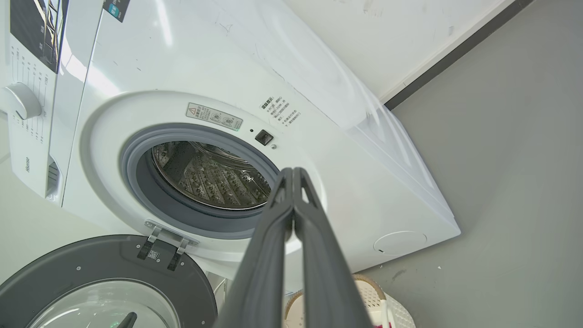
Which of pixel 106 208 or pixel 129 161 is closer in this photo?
pixel 129 161

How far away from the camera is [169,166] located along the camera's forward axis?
61.8cm

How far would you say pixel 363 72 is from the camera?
2.858 ft

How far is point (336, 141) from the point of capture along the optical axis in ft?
1.098

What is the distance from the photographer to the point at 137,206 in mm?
524

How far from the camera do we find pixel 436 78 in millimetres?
838

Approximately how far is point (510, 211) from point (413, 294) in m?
0.277

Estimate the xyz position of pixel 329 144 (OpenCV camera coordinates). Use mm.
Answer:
(59, -26, 340)

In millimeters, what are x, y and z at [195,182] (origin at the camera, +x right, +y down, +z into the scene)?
(-330, 75, 783)

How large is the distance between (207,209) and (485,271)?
66.3 centimetres

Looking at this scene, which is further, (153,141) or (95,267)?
(95,267)

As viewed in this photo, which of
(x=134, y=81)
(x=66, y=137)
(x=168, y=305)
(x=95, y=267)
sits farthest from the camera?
(x=168, y=305)

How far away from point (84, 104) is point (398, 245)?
25.93 inches

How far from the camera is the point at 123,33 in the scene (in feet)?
0.843

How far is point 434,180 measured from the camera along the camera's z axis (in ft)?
2.077

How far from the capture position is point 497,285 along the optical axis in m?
0.403

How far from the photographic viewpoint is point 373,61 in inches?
33.02

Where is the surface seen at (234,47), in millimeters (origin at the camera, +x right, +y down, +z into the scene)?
(-64, -132, 258)

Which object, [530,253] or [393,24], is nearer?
[530,253]

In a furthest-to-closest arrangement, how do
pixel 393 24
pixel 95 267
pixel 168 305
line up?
pixel 393 24
pixel 168 305
pixel 95 267

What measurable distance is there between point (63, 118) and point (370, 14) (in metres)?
0.854

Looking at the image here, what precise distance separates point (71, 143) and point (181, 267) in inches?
14.53

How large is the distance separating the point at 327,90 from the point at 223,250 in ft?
1.667
